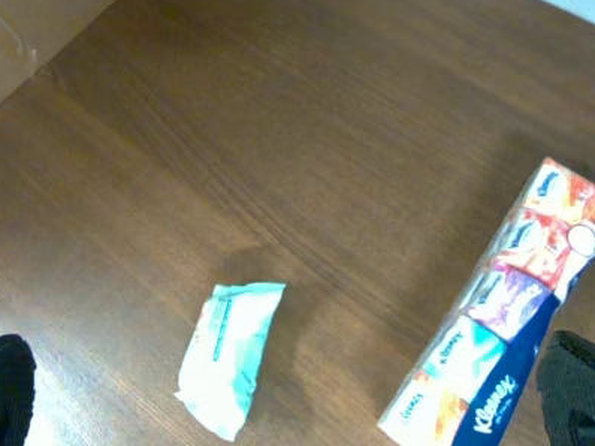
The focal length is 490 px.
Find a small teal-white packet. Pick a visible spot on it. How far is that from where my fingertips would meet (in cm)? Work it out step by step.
Where the fingertips would meet: pixel (299, 361), depth ≈ 9.5 cm
Small teal-white packet: pixel (229, 358), depth ≈ 38.6 cm
Forward = object depth - fingertip depth = 38.6 - 9.5 = 29.1 cm
Right of the fingertips ≈ -5.9 cm
Down from the fingertips ≈ 10.0 cm
Distance = √(forward² + right² + down²) = √(29.1² + (-5.9)² + 10.0²) = 31.3 cm
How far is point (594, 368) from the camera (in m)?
0.07
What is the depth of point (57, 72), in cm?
57.1
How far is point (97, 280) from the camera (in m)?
0.47
